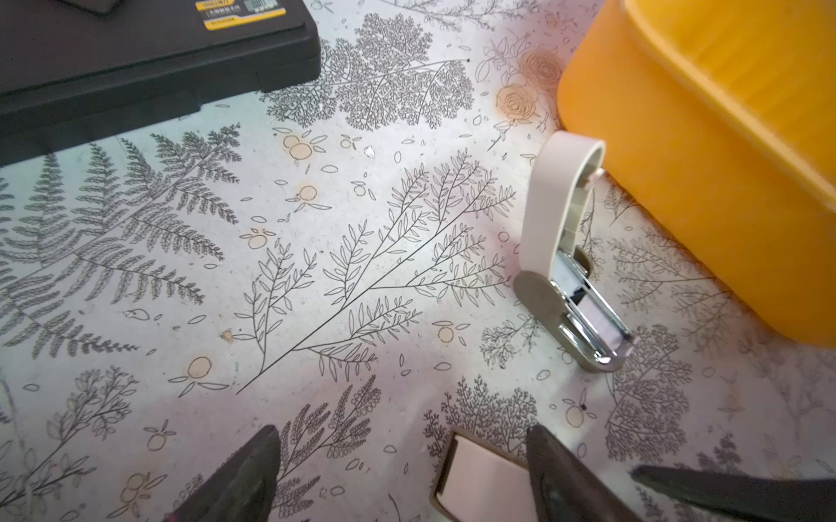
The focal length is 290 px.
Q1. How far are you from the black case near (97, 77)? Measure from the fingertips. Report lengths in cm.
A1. 18.7

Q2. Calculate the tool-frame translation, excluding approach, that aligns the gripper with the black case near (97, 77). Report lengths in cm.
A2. left: 13.0, then up: 10.2

